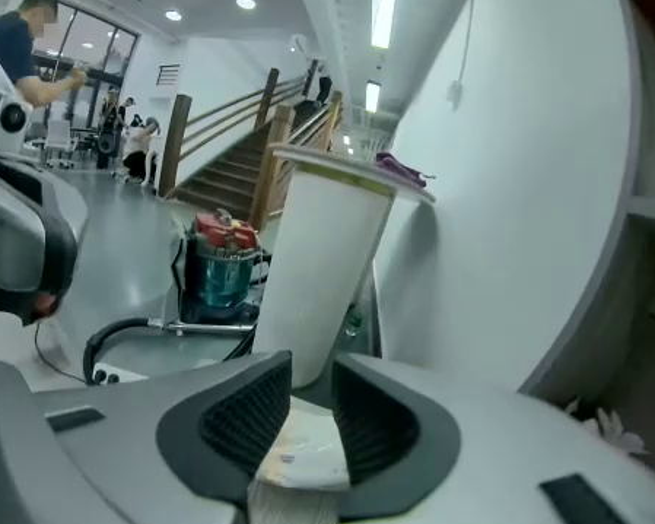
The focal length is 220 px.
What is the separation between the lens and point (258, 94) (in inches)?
121.53

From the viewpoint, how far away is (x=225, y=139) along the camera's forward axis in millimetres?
2832

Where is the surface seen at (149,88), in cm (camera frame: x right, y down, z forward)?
(-584.5, -557.4, 457.9)

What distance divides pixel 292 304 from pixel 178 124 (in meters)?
2.661

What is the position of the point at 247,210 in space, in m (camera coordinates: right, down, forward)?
(-0.872, -0.547, 2.239)

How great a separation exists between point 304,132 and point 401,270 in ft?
7.104

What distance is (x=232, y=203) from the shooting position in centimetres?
227.1

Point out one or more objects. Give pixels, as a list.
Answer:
- pack [305,450]

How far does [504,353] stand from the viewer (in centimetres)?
31.3

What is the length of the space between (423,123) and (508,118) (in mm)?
1311

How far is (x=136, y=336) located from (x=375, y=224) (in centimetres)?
92.3

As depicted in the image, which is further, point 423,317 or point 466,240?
point 423,317

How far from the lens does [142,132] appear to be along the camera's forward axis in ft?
7.355

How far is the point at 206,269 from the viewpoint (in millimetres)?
783

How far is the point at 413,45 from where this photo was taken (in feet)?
5.542

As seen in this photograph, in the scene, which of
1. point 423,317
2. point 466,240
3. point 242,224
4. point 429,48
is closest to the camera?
point 466,240

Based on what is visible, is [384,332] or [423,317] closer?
[423,317]

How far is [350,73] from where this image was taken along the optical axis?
274.9 centimetres
